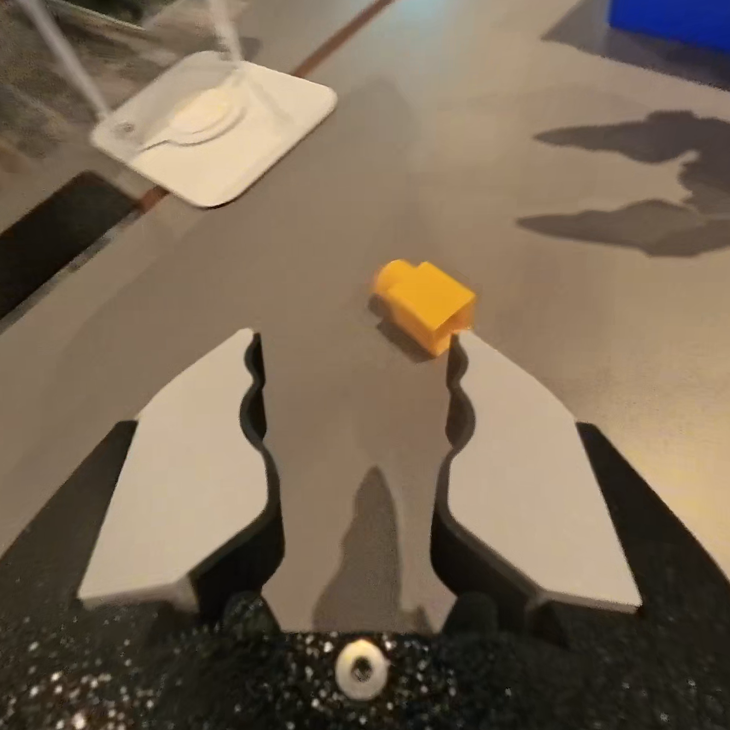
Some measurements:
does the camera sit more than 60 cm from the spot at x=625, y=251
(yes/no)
No
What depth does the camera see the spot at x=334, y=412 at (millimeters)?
I'd say 260 mm.
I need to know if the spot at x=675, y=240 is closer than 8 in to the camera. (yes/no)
No
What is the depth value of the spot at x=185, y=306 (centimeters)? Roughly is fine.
32 cm from the camera.
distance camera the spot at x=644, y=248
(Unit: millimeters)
The depth is 273 mm.
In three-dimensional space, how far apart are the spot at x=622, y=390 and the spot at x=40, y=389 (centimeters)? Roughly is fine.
About 37 cm apart.
